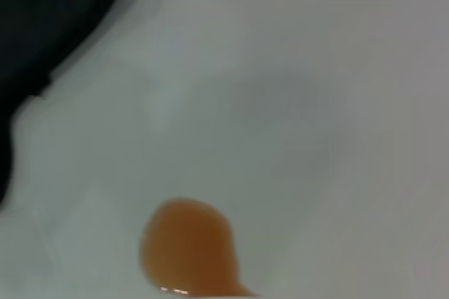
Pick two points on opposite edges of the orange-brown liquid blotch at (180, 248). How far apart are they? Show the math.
True size: about 3.7 cm
Endpoints: (141, 248), (234, 248)
Size in the image = 234 - 141 = 93 px
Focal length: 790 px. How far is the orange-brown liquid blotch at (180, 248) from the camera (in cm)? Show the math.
Depth = focal length * true size / size in the image = 790 * 3.7 / 93 = 31.4 cm
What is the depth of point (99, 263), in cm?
32.3
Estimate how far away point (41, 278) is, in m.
0.326
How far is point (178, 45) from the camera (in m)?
0.343
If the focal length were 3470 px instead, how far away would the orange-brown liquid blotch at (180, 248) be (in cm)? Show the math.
Depth = focal length * true size / size in the image = 3470 * 3.7 / 93 = 138.1 cm
